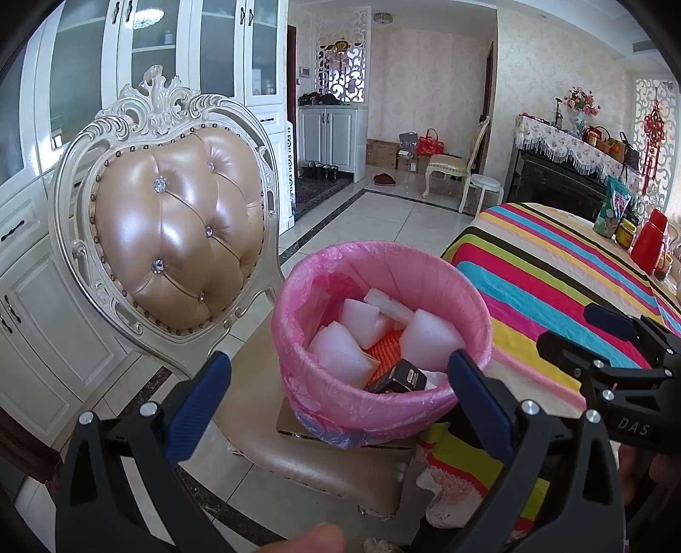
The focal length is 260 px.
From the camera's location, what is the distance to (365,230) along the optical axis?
211.3cm

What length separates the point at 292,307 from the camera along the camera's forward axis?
26.9 centimetres

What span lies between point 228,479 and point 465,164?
344.6cm

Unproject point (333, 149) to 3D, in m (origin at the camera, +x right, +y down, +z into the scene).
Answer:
(-0.077, -1.631, 2.996)

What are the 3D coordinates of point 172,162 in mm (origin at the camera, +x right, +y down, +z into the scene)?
(-288, -203, 352)

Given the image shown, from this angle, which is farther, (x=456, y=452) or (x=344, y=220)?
(x=344, y=220)

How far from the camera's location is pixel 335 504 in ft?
2.05

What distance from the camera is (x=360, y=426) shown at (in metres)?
0.20

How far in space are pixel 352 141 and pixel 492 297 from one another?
118.91 inches

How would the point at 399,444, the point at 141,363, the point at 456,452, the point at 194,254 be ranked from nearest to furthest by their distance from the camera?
1. the point at 456,452
2. the point at 399,444
3. the point at 194,254
4. the point at 141,363

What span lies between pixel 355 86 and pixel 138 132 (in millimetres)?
3258

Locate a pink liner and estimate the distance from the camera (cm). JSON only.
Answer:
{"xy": [404, 277], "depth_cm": 38.2}

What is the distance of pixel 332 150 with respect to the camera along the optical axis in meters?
3.00

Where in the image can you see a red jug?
(649, 238)

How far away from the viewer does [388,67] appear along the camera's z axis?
3067mm

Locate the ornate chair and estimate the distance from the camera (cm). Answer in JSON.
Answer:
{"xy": [170, 238], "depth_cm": 36.0}

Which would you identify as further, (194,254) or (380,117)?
(380,117)

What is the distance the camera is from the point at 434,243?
78.44 inches

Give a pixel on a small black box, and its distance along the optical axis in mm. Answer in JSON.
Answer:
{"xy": [400, 377], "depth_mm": 243}

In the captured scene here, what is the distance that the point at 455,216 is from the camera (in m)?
2.45

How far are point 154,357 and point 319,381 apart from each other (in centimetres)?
33.7
